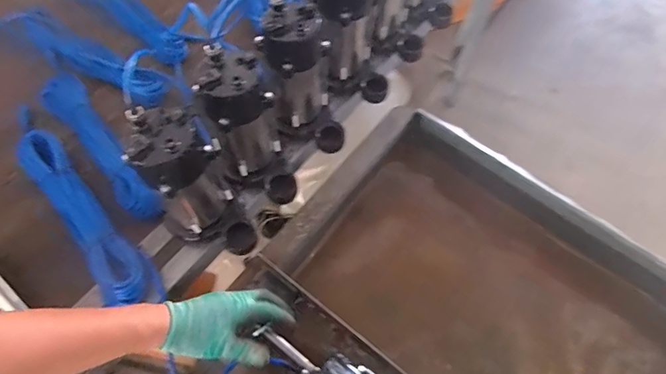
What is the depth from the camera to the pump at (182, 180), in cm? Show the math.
Edge pixels: (145, 107), (234, 252)
Real size across the view ≈ 24.8 cm
Apparent size = √((234 - 145)² + (252 - 107)²) = 170 px
Focal length ≈ 420 px
Depth = focal length · real size / apparent size = 420 · 24.8 / 170 = 61.3 cm
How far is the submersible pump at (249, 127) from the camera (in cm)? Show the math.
Edge pixels: (212, 44), (283, 205)
Real size across the view ≈ 27.1 cm
Apparent size = √((283 - 212)² + (205 - 44)²) = 176 px
Depth = focal length · real size / apparent size = 420 · 27.1 / 176 = 64.7 cm
